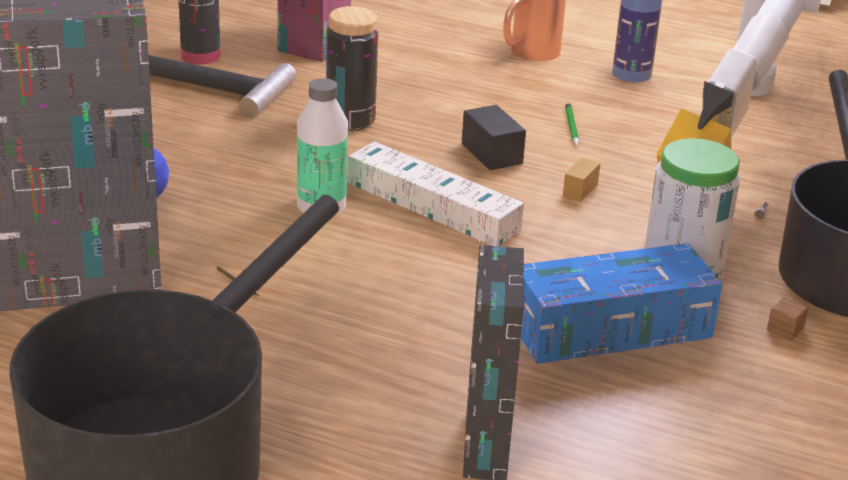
Going by depth from the camera, is the bottle near (x=322, y=147) the nearer one relative to the mug near (x=535, y=28)? Yes or no? yes
Going by depth from the camera, is the spot at pixel (x=235, y=452) the nearer one relative to the spot at pixel (x=601, y=222)? Yes or no? yes
Going by depth from the camera, is the spot at pixel (x=667, y=138) the nearer one relative to the box near (x=494, y=362)? Yes or no? no
